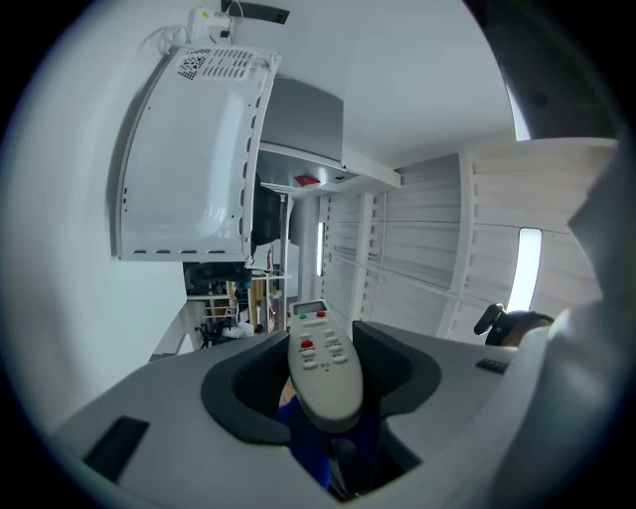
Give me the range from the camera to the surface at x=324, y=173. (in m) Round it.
0.9 m

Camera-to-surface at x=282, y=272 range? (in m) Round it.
3.7 m

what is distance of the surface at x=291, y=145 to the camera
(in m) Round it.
0.6 m

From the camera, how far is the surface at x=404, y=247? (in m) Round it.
1.9 m

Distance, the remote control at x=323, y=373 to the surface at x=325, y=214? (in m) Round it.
3.8 m

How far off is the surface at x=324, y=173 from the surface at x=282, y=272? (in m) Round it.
3.1 m

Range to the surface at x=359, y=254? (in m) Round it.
2.5 m

